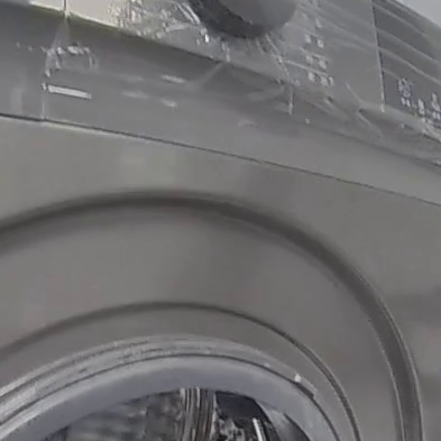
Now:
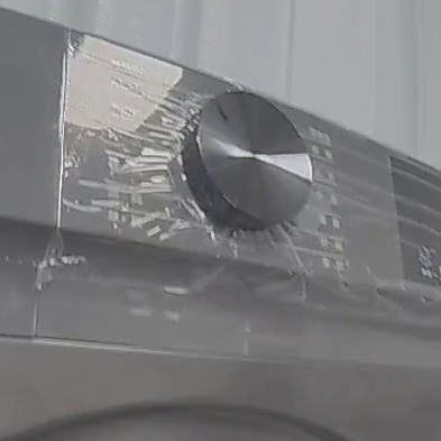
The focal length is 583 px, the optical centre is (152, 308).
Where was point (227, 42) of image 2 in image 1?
out of view
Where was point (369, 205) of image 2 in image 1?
[351, 33]
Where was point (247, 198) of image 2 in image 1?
[239, 3]
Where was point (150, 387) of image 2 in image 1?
[150, 178]
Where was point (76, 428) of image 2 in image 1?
[81, 215]
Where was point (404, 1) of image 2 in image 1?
out of view
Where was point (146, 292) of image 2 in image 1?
[145, 87]
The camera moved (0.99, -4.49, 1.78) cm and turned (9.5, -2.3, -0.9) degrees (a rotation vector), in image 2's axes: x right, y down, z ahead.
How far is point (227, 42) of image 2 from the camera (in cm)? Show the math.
In image 1: out of view, so can't triangulate
Estimated depth: about 92.3 cm
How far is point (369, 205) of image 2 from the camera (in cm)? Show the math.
In image 1: (351, 33)
Lens distortion: too large to triangulate
Estimated depth: about 28.4 cm
